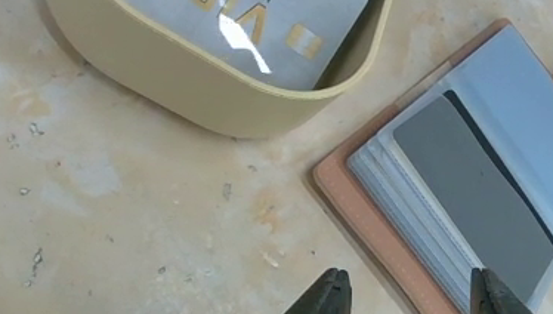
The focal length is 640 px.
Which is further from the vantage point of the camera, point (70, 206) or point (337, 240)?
point (337, 240)

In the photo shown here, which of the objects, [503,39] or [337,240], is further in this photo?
[503,39]

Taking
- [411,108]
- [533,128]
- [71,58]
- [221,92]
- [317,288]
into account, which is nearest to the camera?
[317,288]

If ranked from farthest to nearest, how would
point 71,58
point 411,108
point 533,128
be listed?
point 533,128 > point 411,108 > point 71,58

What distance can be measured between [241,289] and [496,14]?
20.6 cm

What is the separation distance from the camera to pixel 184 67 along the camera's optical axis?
191 millimetres

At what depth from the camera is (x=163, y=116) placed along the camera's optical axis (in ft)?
0.729

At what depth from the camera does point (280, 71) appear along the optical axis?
226mm

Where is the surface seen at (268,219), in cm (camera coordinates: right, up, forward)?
(-0.2, -2.2, 22.4)

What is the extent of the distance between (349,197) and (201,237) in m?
0.056

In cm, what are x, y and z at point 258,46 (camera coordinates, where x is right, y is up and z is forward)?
(-0.5, 3.7, 22.4)

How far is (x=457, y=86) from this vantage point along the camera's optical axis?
27.4 cm

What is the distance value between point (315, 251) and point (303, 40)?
7.3cm

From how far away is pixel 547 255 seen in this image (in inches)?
9.99

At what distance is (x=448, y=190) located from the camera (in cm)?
23.8

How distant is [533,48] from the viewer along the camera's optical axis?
12.93 inches

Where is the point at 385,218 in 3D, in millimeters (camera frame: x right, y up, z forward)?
(41, -23, 237)

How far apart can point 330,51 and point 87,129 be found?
0.083 metres

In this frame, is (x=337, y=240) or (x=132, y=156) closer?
(x=132, y=156)

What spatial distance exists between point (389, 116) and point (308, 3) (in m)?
0.062

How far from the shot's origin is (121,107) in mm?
217

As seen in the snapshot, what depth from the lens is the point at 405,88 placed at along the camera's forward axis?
0.905 feet
